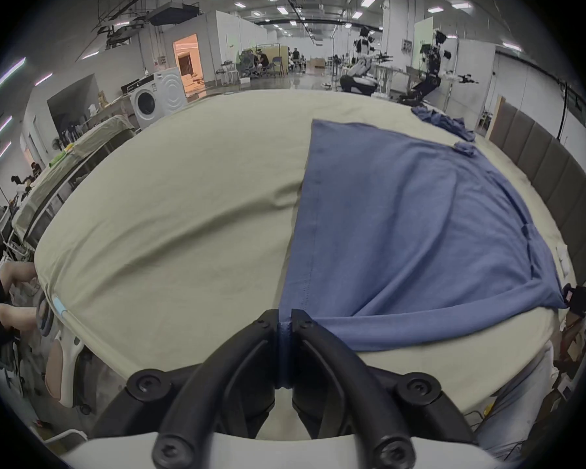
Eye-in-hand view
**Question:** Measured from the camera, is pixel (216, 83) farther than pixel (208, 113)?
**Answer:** yes

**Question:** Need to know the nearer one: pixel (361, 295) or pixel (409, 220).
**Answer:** pixel (361, 295)

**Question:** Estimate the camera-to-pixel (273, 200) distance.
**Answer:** 20.7 cm

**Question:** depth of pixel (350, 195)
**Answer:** 20.4 cm

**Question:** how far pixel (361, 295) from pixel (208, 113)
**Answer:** 69.5 cm

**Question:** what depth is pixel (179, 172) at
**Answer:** 26.2 cm

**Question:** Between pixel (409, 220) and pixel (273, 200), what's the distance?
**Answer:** 15.7 cm

